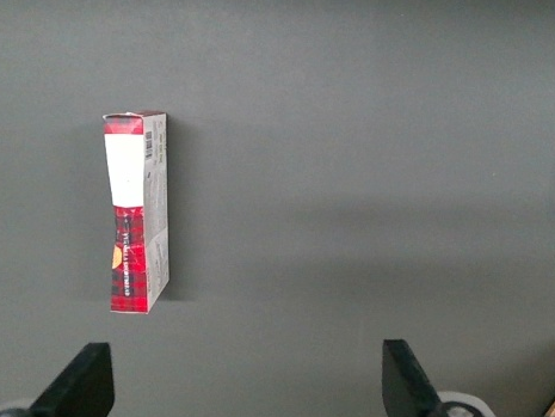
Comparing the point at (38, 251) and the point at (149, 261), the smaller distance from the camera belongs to the point at (149, 261).
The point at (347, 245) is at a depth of 56.0 centimetres.
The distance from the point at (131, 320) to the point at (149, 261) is 14.3 centimetres.
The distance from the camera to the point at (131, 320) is 58.4 centimetres.
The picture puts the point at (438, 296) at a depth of 57.6 centimetres.
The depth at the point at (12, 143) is 53.0 centimetres.
